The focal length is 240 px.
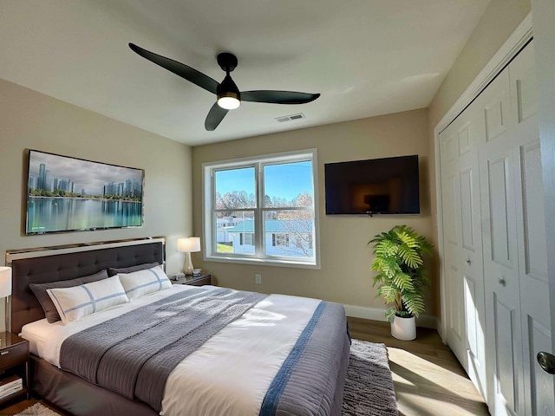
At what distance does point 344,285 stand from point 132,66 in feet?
11.1

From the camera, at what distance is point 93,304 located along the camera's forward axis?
228 cm

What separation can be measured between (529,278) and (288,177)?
116 inches

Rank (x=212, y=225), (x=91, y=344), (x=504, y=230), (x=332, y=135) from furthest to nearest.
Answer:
(x=212, y=225)
(x=332, y=135)
(x=91, y=344)
(x=504, y=230)

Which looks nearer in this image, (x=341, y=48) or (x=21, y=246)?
(x=341, y=48)

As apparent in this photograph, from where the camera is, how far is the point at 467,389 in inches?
75.6

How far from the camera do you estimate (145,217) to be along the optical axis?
3457 mm

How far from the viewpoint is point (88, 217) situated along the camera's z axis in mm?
2795

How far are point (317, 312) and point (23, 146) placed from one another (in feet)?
10.3

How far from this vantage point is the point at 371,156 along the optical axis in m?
3.22

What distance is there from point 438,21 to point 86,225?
3756 mm

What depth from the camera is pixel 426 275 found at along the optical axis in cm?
276

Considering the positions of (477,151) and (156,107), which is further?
(156,107)

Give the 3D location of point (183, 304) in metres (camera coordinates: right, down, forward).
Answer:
(-0.93, 0.96, 2.40)

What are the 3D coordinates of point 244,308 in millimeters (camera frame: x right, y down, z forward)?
(-310, 938, 2252)

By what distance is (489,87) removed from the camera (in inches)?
62.3

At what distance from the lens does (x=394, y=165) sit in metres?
3.01

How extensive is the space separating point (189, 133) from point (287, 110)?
5.40 ft

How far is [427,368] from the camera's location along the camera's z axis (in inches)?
86.4

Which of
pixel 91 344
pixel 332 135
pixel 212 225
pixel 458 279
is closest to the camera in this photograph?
pixel 91 344

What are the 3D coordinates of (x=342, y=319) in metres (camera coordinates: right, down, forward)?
(0.59, 1.00, 2.17)

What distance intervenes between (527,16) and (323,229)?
8.79 ft

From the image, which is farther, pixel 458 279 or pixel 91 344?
pixel 458 279
